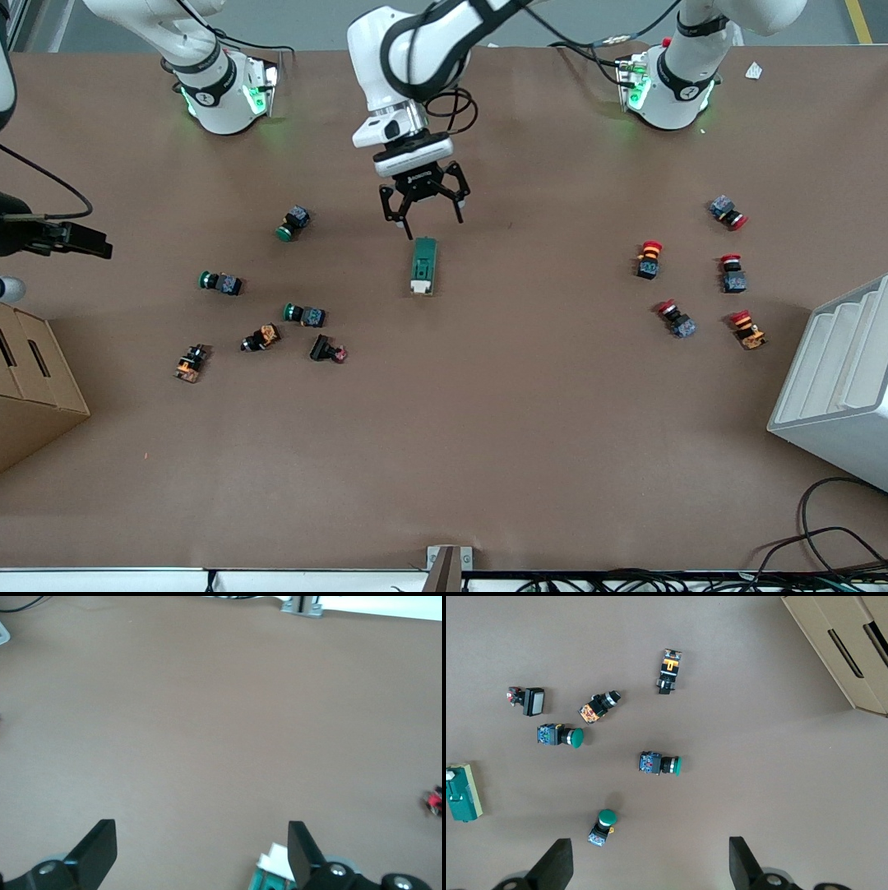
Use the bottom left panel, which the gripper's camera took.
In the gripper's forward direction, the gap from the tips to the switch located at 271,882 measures 0.11 m.
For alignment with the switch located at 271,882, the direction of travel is right.
